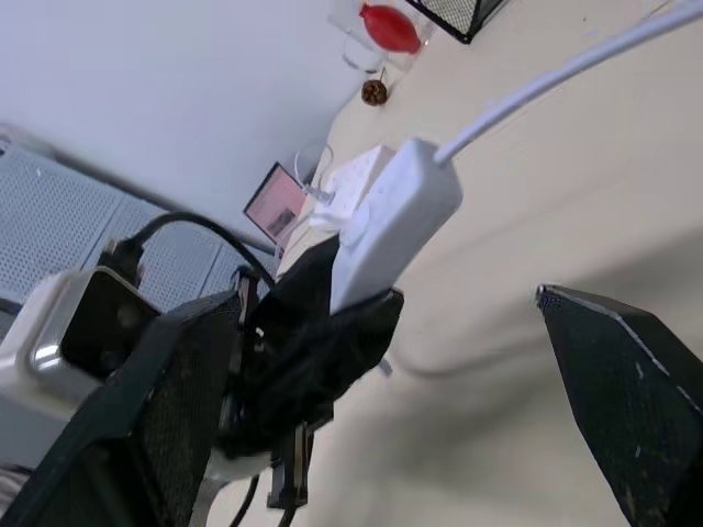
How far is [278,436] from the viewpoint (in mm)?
155

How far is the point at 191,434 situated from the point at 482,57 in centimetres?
42.3

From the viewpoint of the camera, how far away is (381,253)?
0.109 meters

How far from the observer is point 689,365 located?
6.4cm

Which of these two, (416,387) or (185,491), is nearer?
(185,491)

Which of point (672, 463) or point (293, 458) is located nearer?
point (672, 463)

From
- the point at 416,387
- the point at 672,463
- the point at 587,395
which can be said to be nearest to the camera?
the point at 672,463

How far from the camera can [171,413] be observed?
0.216 ft

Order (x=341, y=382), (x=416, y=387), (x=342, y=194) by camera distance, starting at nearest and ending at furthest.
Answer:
(x=341, y=382), (x=416, y=387), (x=342, y=194)

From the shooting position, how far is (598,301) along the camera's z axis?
3.30 inches

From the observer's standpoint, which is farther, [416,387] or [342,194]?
[342,194]

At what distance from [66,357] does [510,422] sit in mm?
174

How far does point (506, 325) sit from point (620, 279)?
6.1 centimetres

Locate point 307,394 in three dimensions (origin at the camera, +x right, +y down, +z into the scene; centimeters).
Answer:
(-1.3, 4.3, 14.1)

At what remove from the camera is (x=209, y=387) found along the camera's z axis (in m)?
0.081

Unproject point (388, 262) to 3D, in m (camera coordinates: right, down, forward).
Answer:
(0.011, 0.000, 0.111)

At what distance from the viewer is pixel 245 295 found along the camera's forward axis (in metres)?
0.175

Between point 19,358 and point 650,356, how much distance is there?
15.3cm

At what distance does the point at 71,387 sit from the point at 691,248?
0.213m

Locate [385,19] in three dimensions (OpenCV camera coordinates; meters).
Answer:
(0.052, -0.325, 0.572)

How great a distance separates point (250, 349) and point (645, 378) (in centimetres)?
12.8

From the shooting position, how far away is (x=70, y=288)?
148 mm

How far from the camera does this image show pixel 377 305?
115 mm
